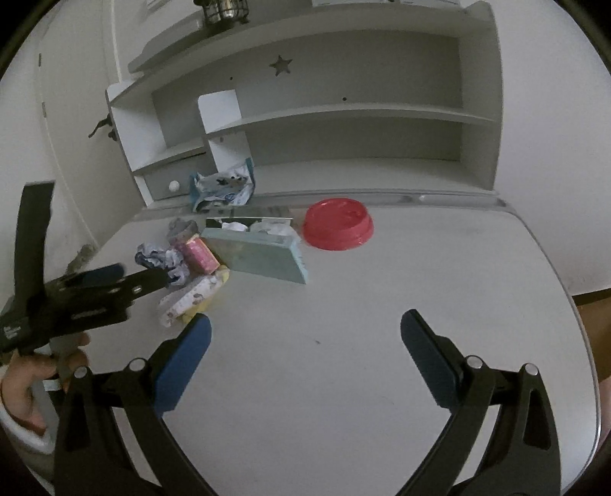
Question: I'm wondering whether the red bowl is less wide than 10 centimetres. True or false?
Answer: True

